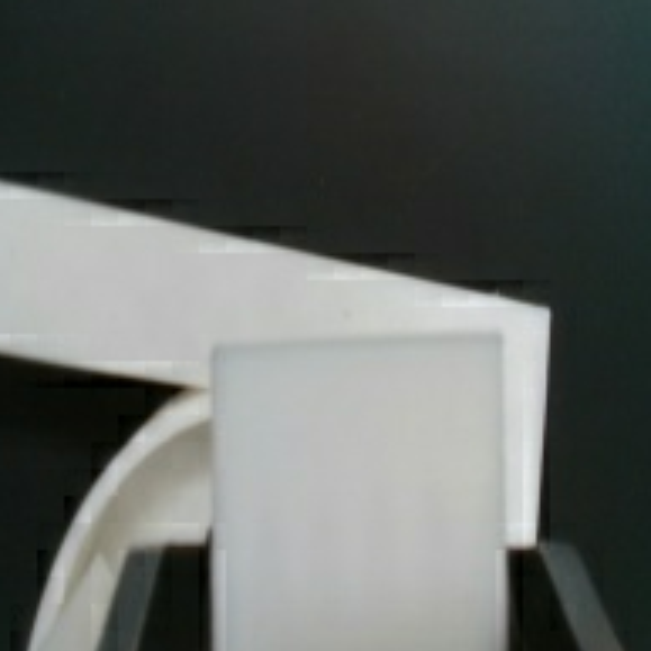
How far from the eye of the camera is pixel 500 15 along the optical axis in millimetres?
162

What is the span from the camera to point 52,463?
14.3cm

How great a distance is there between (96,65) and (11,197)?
0.04 m

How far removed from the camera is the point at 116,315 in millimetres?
116

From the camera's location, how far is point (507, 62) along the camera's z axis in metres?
0.16

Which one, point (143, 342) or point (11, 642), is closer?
point (143, 342)

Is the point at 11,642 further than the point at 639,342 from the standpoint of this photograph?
No

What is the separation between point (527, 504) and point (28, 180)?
13.8 centimetres

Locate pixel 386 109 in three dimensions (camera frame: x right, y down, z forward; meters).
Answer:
(0.018, -0.036, 0.156)

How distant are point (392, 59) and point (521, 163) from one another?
0.146 ft

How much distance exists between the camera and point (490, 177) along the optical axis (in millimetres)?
164

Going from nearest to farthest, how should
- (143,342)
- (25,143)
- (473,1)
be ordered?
(143,342) < (25,143) < (473,1)

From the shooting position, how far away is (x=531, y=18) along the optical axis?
0.16 meters

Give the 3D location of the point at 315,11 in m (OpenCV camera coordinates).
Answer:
(-0.003, -0.050, 0.151)

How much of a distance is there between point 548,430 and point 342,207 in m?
0.08

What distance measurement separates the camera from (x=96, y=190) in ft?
0.46

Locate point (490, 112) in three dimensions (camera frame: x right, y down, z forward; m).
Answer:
(0.050, -0.036, 0.163)

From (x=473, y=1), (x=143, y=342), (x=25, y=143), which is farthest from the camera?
(x=473, y=1)

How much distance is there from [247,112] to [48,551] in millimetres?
86

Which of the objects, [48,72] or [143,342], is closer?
[143,342]

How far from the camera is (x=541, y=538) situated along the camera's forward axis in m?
0.17

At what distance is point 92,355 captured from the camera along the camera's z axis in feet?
0.38

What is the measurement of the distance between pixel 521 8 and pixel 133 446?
0.13 metres
